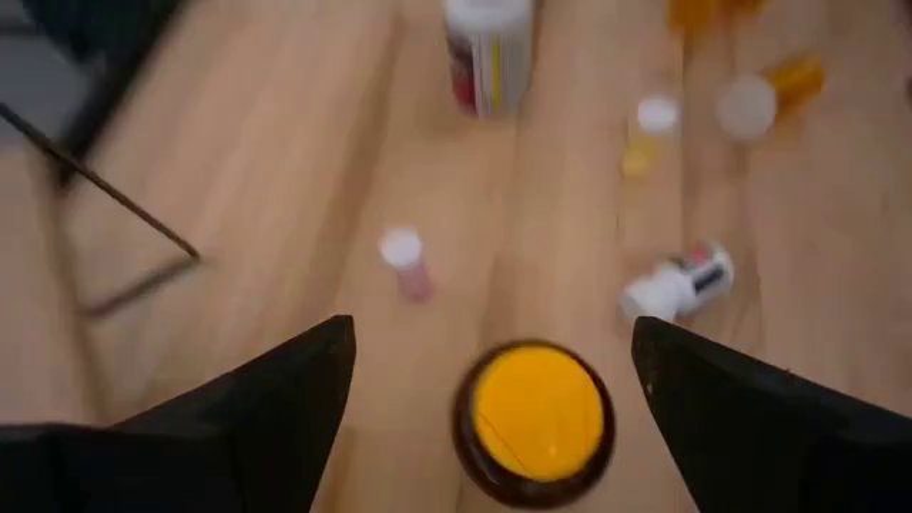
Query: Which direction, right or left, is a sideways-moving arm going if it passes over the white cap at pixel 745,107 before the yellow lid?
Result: left
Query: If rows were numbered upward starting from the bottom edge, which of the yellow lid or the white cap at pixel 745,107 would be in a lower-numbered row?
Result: the yellow lid
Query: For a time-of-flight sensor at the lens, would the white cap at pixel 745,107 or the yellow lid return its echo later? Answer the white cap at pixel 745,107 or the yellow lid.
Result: the white cap
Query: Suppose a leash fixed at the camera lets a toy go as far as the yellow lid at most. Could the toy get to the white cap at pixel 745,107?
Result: no
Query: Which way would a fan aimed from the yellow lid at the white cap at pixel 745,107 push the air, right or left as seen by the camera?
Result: right
